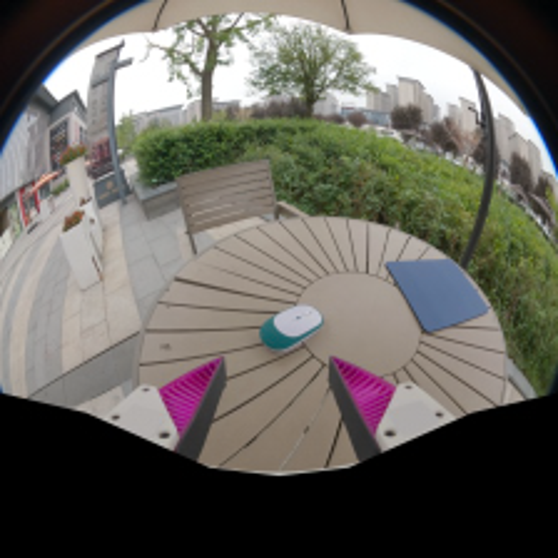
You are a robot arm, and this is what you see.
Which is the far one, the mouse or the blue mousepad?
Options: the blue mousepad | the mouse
the blue mousepad
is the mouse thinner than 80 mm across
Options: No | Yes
Yes
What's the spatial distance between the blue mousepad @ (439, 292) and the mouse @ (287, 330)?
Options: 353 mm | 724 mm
353 mm
